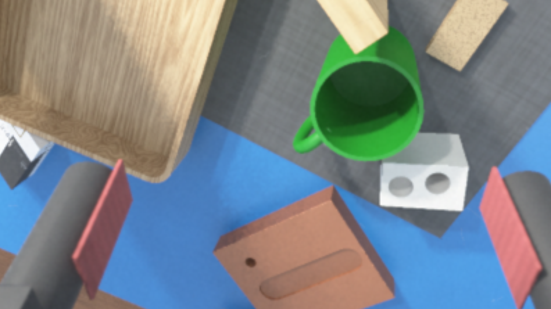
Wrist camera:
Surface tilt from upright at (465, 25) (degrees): 90
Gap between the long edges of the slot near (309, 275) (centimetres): 3
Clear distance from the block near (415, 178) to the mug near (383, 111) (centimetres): 2
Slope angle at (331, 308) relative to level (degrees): 0
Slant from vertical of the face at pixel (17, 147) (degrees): 67
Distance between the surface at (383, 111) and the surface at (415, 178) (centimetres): 6
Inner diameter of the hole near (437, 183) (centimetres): 2
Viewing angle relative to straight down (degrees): 29
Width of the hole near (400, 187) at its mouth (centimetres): 2
